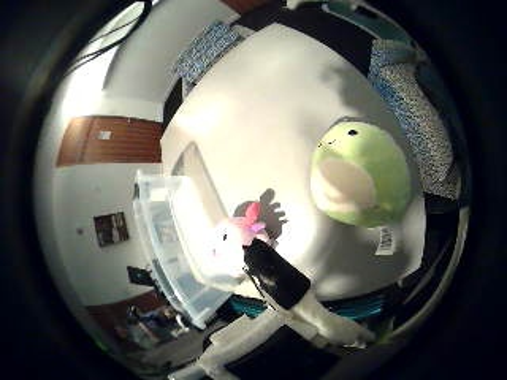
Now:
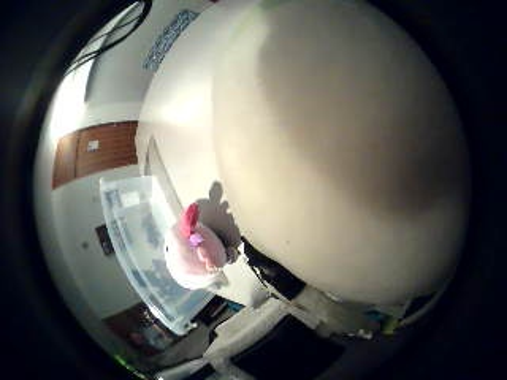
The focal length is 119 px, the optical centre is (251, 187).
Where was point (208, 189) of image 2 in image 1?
[260, 193]
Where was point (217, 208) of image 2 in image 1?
[265, 208]
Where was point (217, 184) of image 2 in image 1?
[269, 191]
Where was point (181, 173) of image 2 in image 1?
[230, 178]
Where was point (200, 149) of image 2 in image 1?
[257, 164]
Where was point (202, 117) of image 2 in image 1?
[262, 141]
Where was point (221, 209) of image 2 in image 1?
[268, 209]
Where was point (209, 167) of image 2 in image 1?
[265, 177]
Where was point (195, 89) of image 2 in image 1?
[256, 117]
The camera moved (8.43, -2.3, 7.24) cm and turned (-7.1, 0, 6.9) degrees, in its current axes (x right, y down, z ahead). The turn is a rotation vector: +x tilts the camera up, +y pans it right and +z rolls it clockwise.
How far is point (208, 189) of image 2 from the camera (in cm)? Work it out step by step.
Same point in image 1: (260, 193)
Lens distortion: small
With the camera's turn undone = (260, 193) rotated by (7.1, 0, -6.9) degrees = (260, 177)
Disparity in x = 260 − 208 = 52 px
Pixels from centre = 260 − 251 = 9 px
Depth = (focal length × move right − pixels from centre × move ahead) / disparity = (119 × 8.43 − 9 × 7.24) / 52 = (1003.17 − 65.16) / 52 = 938.01 / 52 = 18.0 cm
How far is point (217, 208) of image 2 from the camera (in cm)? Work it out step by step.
Same point in image 1: (265, 208)
Lens distortion: small
With the camera's turn undone = (265, 208) rotated by (7.1, 0, -6.9) degrees = (266, 191)
Disparity in x = 266 − 217 = 49 px
Pixels from centre = 266 − 251 = 15 px
Depth = (focal length × move right − pixels from centre × move ahead) / disparity = (119 × 8.43 − 15 × 7.24) / 49 = (1003.17 − 108.6) / 49 = 894.57 / 49 = 18.3 cm
